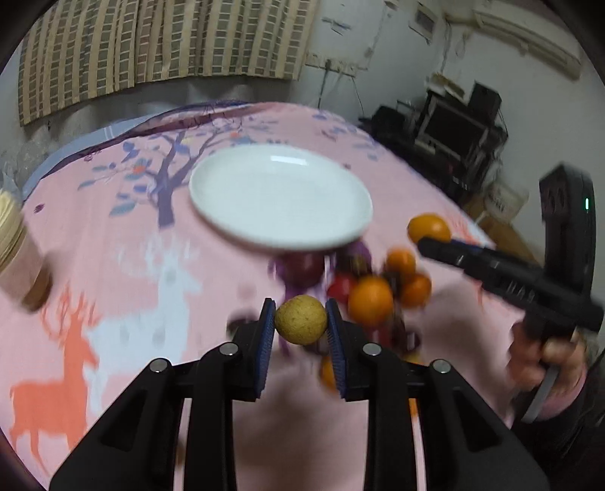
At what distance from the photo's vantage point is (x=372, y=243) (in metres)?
0.309

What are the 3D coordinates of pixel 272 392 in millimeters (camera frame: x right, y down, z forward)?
(-21, 114, 157)

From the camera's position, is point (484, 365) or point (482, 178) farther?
point (482, 178)

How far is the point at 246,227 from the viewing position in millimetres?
269

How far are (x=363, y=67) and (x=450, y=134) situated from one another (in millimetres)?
702

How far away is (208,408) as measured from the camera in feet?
0.150

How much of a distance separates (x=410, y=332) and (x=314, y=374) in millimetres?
92

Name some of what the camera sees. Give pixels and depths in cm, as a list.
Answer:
- small tan-yellow round fruit [300,320]: 11.1 cm
- white plate [279,196]: 33.3 cm

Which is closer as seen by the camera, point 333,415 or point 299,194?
point 333,415

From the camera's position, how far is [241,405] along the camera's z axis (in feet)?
0.475

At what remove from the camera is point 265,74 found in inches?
31.27

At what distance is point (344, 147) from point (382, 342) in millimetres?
501

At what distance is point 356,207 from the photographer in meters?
0.336

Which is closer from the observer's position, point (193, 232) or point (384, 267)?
point (193, 232)

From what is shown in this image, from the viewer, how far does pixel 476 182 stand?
3.391 feet

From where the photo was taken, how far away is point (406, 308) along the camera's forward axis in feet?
0.790

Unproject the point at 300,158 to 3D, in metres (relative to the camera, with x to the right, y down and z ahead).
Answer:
(0.002, -0.163, 0.401)

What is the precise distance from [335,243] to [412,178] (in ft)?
1.228
